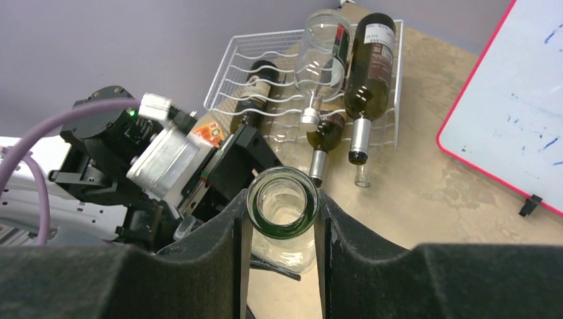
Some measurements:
1. Find out if the spot at <330, 187> is farther than 140 centimetres from the camera
Write 1 for yes and 0 for no.
0
2. Find out if the spot at <259, 92> is farther than 50 centimetres from the camera
Write 1 for yes and 0 for no.
1
3. Find out if the spot at <403, 88> is farther than 30 centimetres from the camera
Write 1 for yes and 0 for no.
1
4. Find out if the spot at <421, 13> is farther than 120 centimetres from the camera
Write 1 for yes and 0 for no.
0
